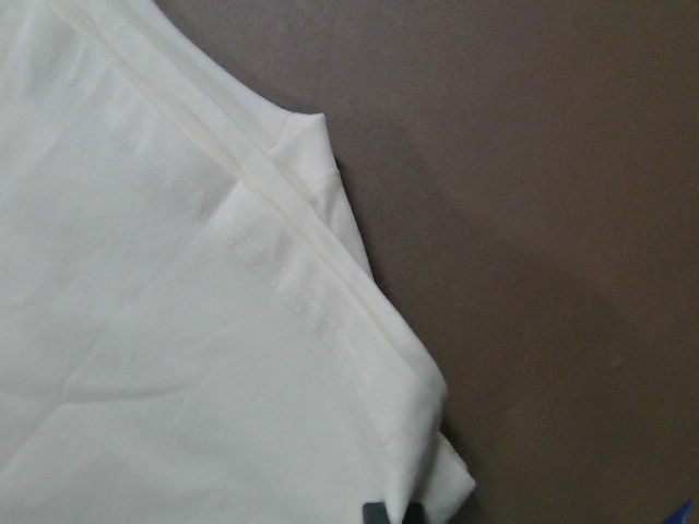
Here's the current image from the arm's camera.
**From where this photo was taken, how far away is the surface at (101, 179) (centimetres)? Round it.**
21 cm.

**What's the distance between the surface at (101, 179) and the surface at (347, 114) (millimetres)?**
105 mm.

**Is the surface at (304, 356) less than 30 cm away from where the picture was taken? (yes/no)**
Yes.

